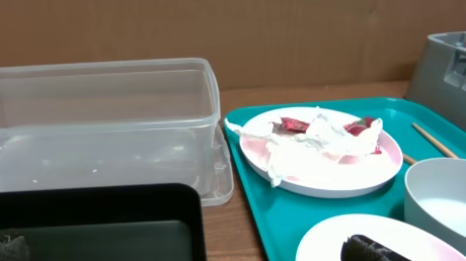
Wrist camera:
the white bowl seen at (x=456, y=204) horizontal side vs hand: right
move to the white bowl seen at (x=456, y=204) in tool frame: right: 26.2 cm, down: 13.0 cm and forward: 18.3 cm
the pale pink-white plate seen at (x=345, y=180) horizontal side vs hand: right
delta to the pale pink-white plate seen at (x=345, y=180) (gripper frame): right: 17.7 cm, down: 13.6 cm and forward: 23.3 cm
